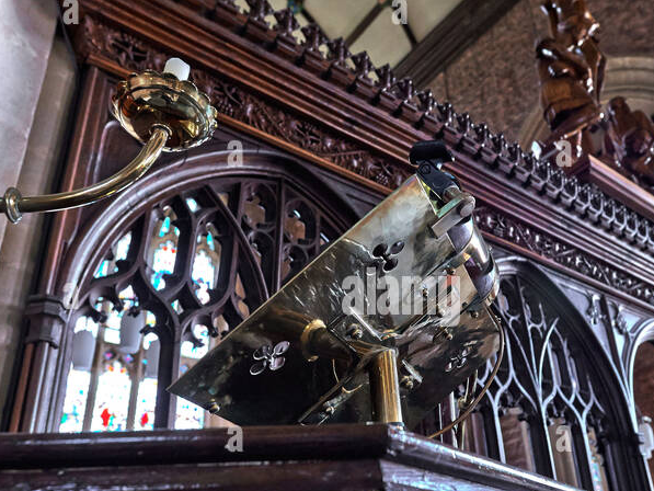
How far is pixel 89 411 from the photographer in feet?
14.2

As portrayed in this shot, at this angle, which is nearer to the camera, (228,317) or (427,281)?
(427,281)

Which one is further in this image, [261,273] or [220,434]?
[261,273]

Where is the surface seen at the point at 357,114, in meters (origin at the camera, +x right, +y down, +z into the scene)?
(0.13, -0.46, 2.41)

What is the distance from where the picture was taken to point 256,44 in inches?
87.6

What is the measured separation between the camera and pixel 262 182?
213cm

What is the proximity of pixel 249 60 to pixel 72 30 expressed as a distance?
0.51 meters

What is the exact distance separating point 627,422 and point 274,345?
2238 mm

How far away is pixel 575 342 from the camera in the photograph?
2758 millimetres

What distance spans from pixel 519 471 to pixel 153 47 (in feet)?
5.83

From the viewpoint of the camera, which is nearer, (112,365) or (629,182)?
(629,182)

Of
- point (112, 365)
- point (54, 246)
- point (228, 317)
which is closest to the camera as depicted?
point (54, 246)

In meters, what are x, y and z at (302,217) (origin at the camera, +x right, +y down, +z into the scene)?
(-0.07, -0.08, 2.20)

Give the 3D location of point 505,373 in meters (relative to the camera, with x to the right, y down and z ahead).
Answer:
(0.70, 0.50, 2.33)

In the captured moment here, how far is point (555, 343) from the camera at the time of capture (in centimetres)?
269

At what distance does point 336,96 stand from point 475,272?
142 centimetres

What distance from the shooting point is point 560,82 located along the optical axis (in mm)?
4196

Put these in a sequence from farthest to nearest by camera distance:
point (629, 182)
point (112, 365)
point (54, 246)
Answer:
1. point (112, 365)
2. point (629, 182)
3. point (54, 246)

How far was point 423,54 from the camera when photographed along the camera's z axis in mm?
10167

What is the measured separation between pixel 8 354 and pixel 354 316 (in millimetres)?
954

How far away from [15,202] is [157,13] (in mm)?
1370

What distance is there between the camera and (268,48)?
7.39 feet

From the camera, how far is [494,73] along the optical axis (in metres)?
9.18
